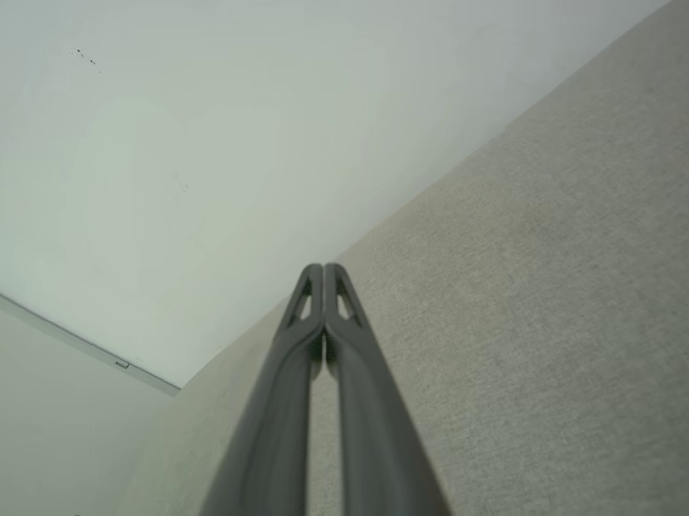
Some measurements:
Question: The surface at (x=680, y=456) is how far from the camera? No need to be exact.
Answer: 15 cm

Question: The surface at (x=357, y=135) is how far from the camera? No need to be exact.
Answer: 61 cm

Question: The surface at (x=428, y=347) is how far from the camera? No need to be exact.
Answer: 27 cm

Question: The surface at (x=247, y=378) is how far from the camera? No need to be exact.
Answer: 48 cm

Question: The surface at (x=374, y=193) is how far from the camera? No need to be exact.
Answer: 67 cm

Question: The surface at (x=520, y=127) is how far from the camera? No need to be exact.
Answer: 39 cm

